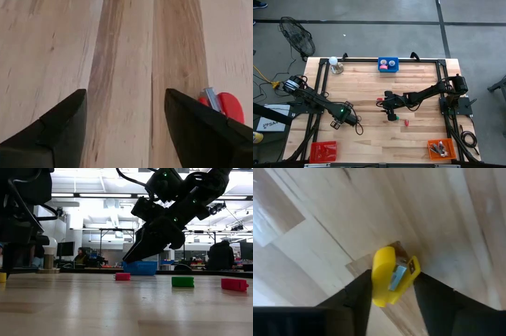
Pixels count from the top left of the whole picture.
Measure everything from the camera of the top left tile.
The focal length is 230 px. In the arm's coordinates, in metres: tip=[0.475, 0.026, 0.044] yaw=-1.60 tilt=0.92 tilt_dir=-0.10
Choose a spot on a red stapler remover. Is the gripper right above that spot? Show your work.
Red stapler remover: at (222, 104)
Where the gripper would land: (116, 125)
Gap right in the picture ≈ 0.068 m
Gap up in the picture ≈ 0.012 m
Picture right, in the arm's axes = (cos(yaw), sin(yaw)) = (cos(-1.60), sin(-1.60)) = (-0.029, -1.000)
Picture up, in the arm's axes = (-sin(yaw), cos(yaw)) = (1.000, -0.029)
Move = gap right × picture right + gap up × picture up = 0.068 × (-0.029, -1.000) + 0.012 × (1.000, -0.029) = (0.010, -0.068) m
Goal = tip + move = (0.475, 0.026) + (0.010, -0.068) = (0.485, -0.042) m
Distance to move = √(0.010² + (-0.068)²) = 0.069 m
Lined up (within 0.02 m)? 0.069 ≥ 0.02, so no
